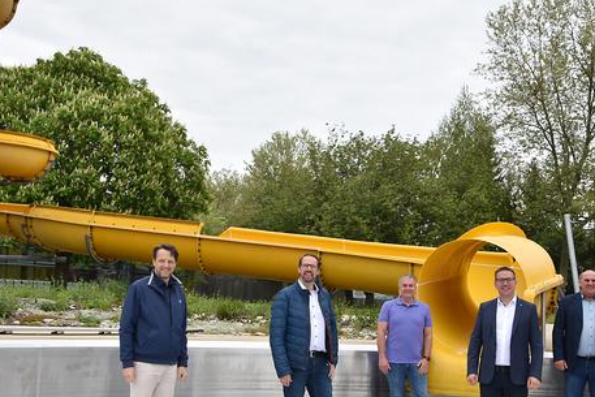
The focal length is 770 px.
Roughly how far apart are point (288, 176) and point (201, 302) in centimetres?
1877

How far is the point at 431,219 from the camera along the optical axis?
91.8 feet

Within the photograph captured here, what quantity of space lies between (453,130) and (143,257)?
118 feet

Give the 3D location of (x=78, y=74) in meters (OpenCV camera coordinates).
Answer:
(-8.61, -4.86, 30.92)

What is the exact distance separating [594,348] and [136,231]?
360 inches

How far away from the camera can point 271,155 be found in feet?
163

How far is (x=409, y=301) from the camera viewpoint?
7083mm

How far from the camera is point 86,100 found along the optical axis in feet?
89.9

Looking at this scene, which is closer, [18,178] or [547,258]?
[547,258]

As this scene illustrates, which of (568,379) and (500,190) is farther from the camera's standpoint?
(500,190)

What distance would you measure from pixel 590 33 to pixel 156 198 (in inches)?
786

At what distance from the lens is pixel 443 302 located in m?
9.10

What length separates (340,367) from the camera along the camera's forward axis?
7615 millimetres

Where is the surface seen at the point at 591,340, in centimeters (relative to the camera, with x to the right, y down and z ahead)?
(266, 128, 676)

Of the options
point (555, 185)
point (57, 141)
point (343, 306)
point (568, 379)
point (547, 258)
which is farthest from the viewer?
point (555, 185)

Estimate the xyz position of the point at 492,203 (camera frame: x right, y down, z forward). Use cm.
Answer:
(909, 24, 3530)

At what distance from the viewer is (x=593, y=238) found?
3346cm

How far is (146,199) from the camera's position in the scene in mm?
27228

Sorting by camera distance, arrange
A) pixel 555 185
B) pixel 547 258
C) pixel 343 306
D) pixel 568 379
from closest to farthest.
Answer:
pixel 568 379 → pixel 547 258 → pixel 343 306 → pixel 555 185

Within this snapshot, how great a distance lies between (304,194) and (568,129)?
1274cm

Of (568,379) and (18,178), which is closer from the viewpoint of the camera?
(568,379)

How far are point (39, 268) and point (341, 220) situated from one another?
19059 mm

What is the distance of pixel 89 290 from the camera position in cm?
1770
